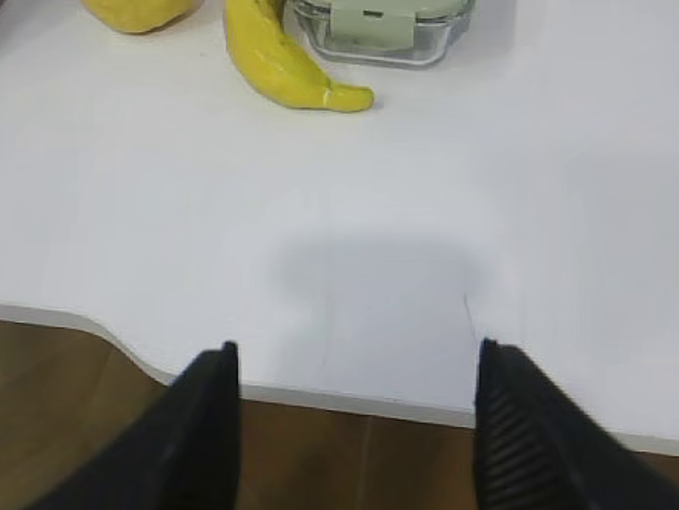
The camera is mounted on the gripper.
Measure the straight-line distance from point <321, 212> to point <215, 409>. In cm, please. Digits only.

29.2

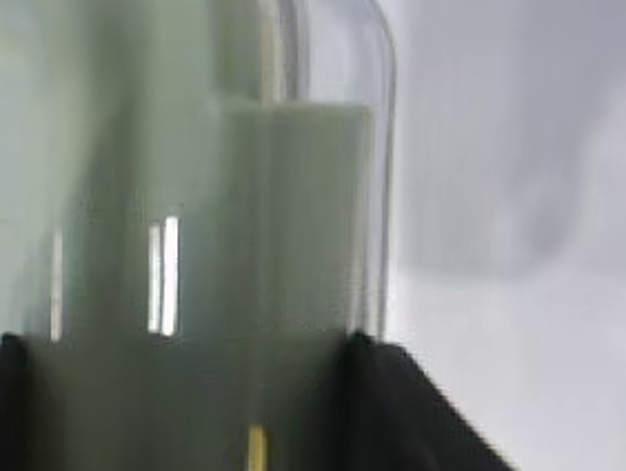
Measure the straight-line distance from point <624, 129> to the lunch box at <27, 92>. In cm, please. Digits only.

14.2

